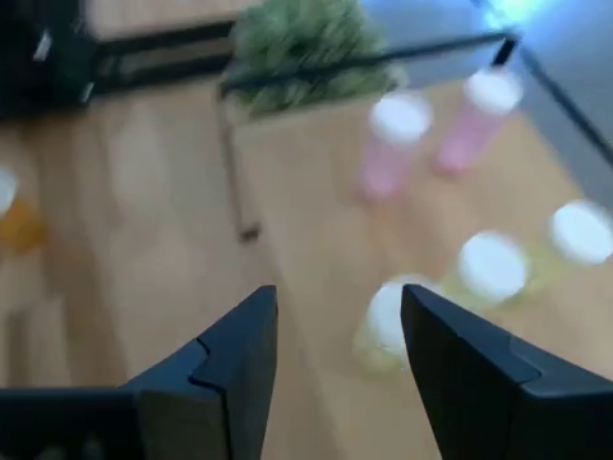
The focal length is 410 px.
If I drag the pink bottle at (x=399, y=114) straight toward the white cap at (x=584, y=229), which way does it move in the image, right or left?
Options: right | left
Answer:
right
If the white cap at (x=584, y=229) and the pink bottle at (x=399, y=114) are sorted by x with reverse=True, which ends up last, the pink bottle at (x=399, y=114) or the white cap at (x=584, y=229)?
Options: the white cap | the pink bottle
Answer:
the pink bottle
